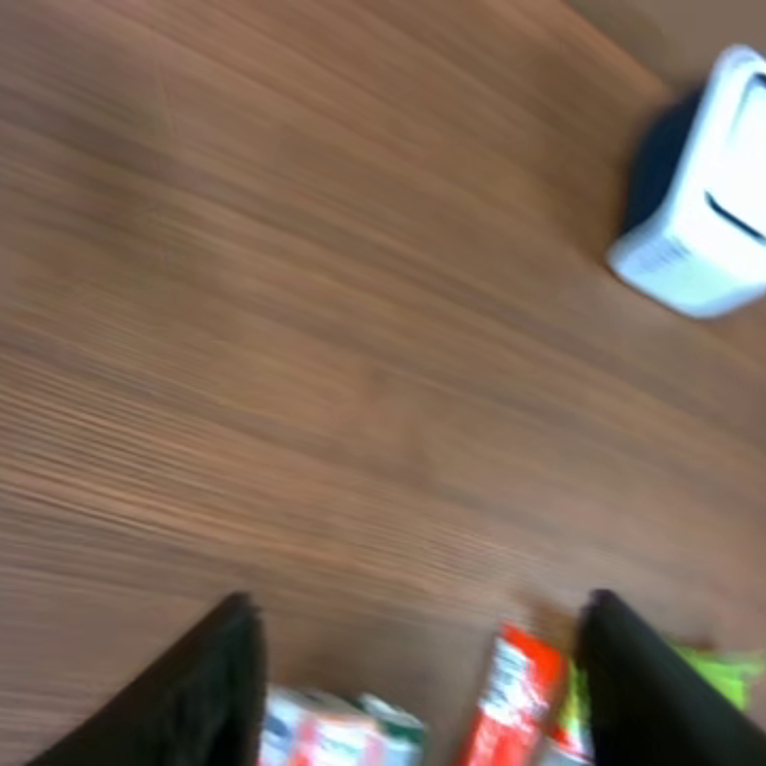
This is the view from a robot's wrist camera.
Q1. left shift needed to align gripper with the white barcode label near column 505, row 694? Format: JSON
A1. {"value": false}

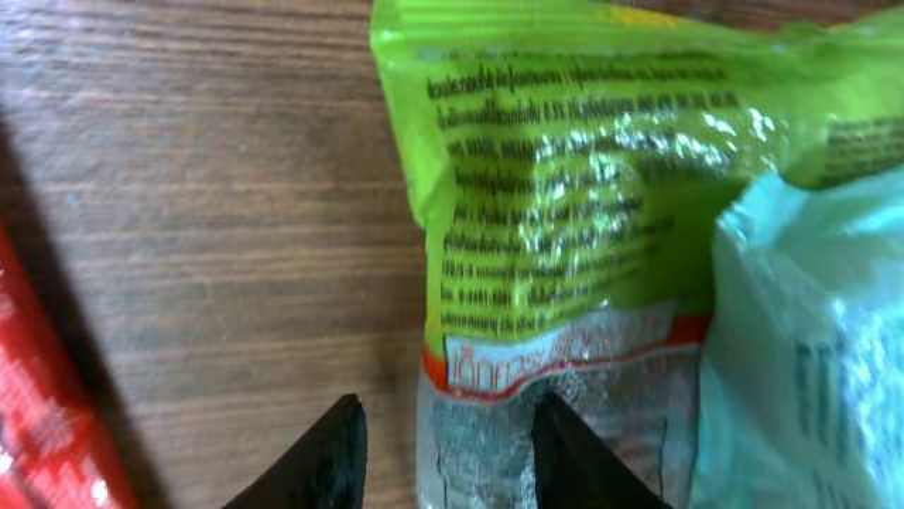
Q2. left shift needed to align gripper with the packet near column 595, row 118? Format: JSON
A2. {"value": false}

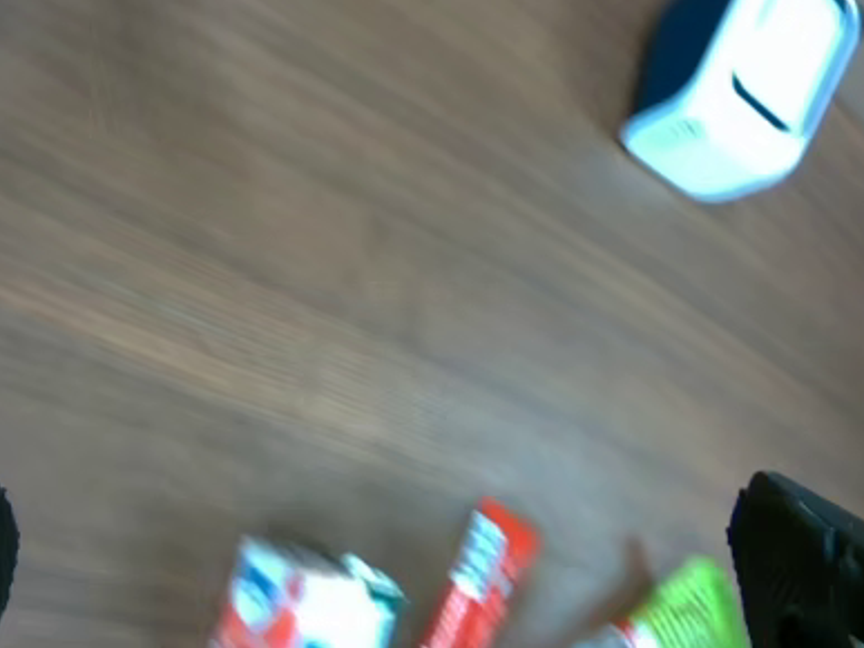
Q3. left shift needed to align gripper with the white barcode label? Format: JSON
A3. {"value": false}

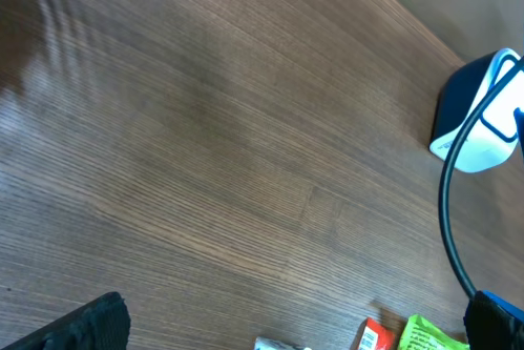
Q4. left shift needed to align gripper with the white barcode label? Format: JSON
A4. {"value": false}

